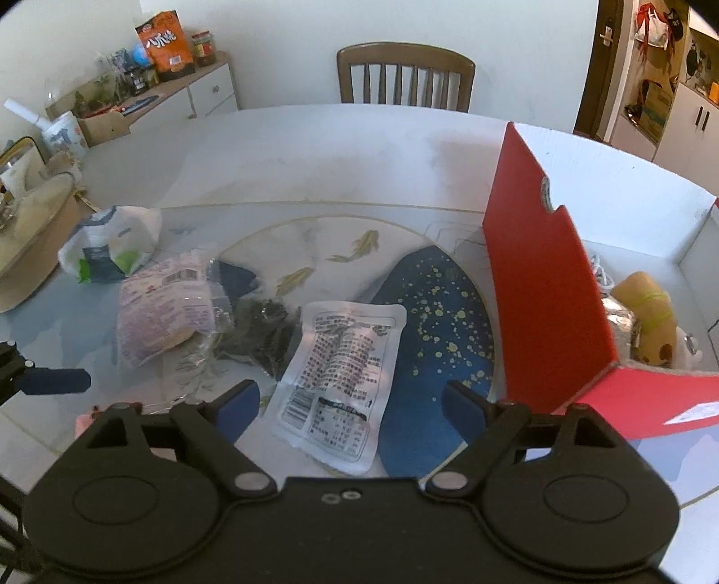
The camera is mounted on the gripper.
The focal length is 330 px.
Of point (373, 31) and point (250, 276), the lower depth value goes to point (250, 276).
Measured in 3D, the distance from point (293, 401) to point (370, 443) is 2.1 inches.
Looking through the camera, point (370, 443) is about 7.3 inches away.
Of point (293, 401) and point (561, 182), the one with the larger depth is point (561, 182).
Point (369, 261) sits 10.9 inches from the camera.
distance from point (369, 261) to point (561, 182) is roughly 7.4 inches
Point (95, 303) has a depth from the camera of 10.5 inches.
